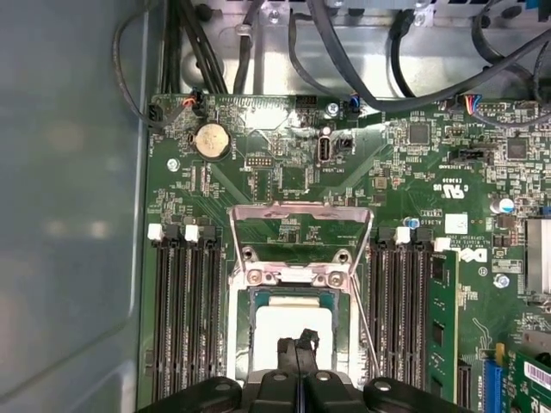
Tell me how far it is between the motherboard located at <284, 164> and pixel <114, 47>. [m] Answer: 0.107 m
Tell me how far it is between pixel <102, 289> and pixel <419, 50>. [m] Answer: 0.234 m
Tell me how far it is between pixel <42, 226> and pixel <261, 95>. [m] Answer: 0.137 m
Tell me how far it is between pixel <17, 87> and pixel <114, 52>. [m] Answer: 0.074 m
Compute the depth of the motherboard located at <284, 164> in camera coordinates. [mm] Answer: 205 mm
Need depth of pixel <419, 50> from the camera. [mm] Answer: 219 mm
